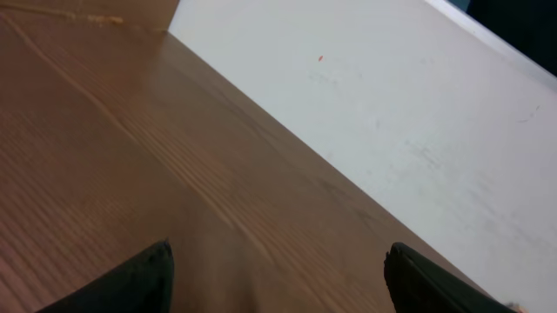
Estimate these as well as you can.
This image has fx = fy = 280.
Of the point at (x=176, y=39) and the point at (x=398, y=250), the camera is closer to the point at (x=398, y=250).
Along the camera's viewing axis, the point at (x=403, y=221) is 61.8 cm out.
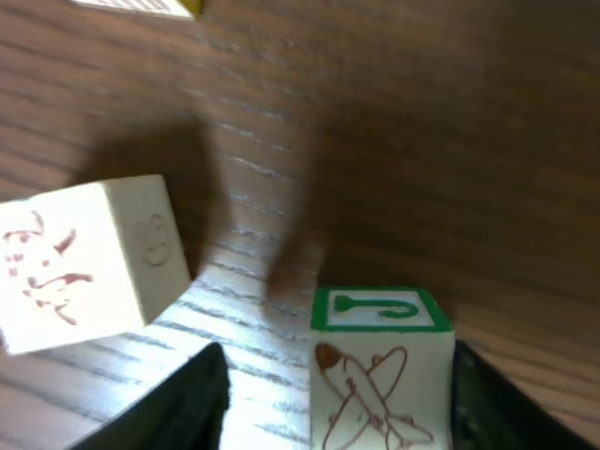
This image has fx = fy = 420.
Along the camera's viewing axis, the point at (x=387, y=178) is 10.8 cm out.
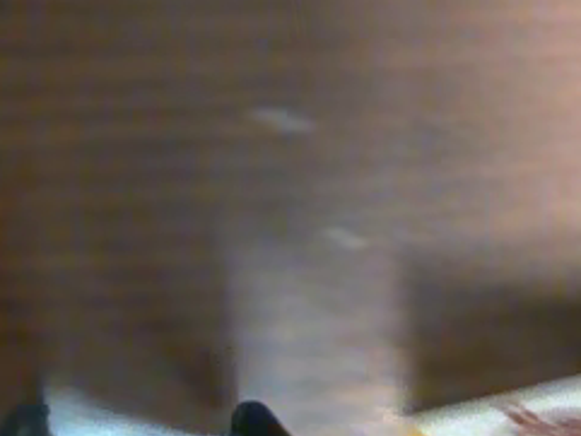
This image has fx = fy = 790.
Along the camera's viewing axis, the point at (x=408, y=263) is 10.9 cm out.
